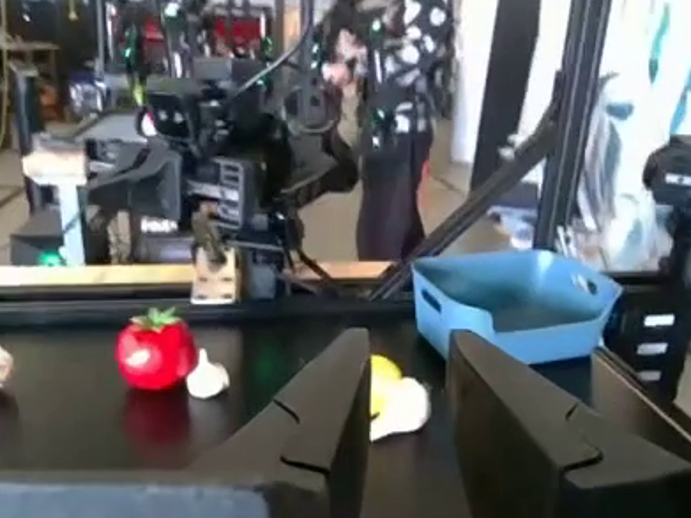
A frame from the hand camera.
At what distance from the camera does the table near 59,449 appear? Approx. 44.0 cm.
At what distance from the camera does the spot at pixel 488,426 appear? Approx. 8.0 cm.
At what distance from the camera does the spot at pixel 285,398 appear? Approx. 7.5 cm.
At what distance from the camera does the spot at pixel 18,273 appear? Approx. 75.9 cm.
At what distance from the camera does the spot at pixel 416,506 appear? Approx. 39.9 cm.
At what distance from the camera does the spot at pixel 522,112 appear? Approx. 369.9 cm.
